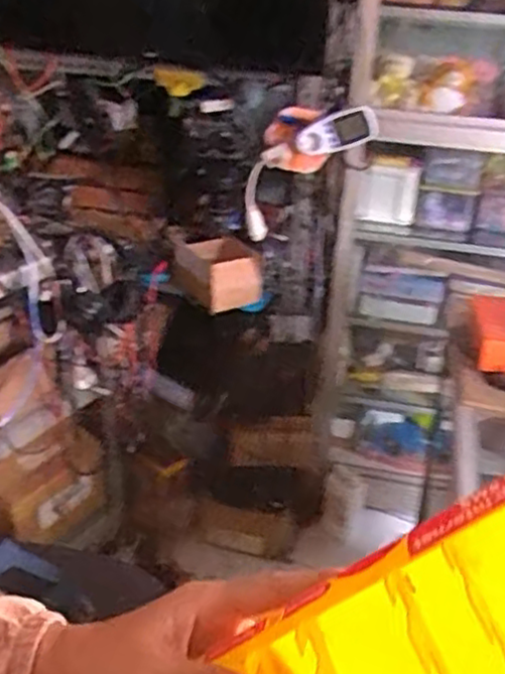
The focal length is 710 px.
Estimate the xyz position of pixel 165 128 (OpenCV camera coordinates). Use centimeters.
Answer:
(-19.7, -47.7, 161.9)

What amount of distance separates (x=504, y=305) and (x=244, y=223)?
715mm

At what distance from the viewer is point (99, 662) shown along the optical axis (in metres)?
0.36

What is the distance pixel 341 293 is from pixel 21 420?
2.864 ft

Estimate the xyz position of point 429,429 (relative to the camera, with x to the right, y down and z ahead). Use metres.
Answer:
(0.518, 0.270, 2.059)

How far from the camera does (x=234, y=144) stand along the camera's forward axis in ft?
5.04

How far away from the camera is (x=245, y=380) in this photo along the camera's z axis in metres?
1.97

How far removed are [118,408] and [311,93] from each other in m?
0.92

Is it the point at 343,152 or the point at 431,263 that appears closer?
the point at 343,152

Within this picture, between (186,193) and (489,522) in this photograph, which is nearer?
(489,522)

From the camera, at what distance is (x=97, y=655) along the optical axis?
0.37 meters

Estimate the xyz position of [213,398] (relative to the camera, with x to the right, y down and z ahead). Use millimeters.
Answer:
(-107, 167, 1952)

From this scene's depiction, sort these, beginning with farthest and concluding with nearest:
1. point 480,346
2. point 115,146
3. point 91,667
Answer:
point 115,146 > point 480,346 > point 91,667

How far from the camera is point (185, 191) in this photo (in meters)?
1.71

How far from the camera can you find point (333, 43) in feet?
5.47

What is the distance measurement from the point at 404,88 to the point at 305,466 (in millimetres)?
1006

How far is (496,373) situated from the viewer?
3.486 feet

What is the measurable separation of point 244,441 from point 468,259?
73.7 cm

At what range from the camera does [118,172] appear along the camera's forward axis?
1754 mm

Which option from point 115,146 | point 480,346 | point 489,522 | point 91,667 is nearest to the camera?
point 489,522

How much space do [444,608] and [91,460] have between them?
4.934ft

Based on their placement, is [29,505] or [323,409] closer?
[29,505]

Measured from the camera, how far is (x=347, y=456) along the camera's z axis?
2.19 m
